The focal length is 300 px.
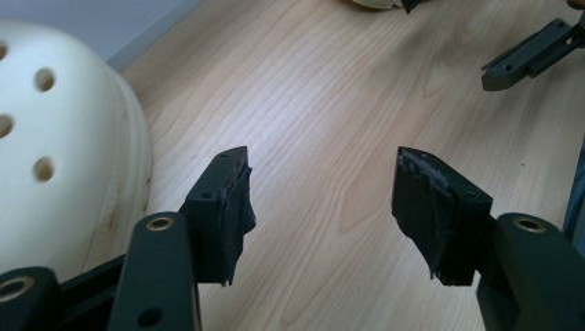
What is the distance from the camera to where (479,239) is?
0.237 ft

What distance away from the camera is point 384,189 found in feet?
0.626

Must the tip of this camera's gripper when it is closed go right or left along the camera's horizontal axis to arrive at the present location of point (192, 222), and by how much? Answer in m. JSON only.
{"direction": "left", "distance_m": 0.034}

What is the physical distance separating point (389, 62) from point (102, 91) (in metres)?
0.199

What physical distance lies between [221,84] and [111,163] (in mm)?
99

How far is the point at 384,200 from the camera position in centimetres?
18.7

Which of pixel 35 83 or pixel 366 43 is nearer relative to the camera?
pixel 35 83

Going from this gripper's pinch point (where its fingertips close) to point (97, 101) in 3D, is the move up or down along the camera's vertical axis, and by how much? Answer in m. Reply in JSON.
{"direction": "up", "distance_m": 0.032}

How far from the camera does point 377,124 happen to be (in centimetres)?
21.0

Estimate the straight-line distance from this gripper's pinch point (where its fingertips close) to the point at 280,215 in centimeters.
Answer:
6.3

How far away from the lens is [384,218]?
0.600 feet

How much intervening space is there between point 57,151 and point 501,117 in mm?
282

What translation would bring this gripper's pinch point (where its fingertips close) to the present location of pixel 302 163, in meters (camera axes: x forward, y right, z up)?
(0.073, -0.003, 0.009)

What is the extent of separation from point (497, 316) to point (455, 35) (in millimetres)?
270

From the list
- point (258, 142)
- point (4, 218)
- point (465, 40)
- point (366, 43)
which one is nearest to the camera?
point (4, 218)

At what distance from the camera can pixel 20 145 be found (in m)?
0.096

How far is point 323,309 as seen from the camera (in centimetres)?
15.6

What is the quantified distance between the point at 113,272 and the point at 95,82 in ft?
0.282

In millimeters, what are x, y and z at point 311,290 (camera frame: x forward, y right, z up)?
(159, 10, -66)

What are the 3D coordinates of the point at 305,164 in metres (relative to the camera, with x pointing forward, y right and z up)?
(0.186, 0.008, 0.001)

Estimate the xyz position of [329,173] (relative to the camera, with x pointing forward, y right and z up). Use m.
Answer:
(0.188, 0.023, -0.005)

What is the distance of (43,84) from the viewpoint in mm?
108

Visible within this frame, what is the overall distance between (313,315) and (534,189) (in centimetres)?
18.4

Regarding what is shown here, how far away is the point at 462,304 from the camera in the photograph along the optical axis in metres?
0.172

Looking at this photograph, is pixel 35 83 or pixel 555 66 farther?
pixel 555 66

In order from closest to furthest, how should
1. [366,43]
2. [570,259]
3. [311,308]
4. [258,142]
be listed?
[570,259] < [311,308] < [258,142] < [366,43]

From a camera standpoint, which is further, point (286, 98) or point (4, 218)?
point (286, 98)
